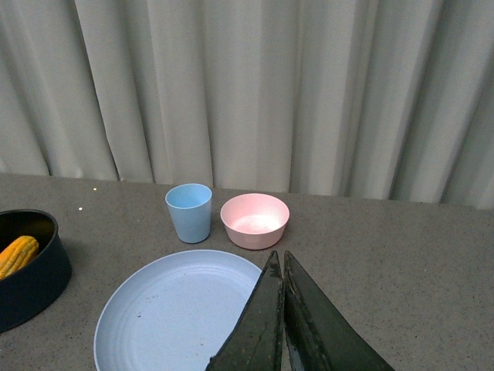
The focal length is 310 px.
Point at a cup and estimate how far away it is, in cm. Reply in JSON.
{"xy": [189, 212], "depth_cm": 48.7}
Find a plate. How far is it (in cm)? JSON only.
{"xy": [174, 310], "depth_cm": 41.3}
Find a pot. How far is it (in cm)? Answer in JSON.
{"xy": [27, 270], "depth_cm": 38.0}
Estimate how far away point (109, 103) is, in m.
0.613
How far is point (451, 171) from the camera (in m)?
0.639
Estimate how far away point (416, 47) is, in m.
0.509
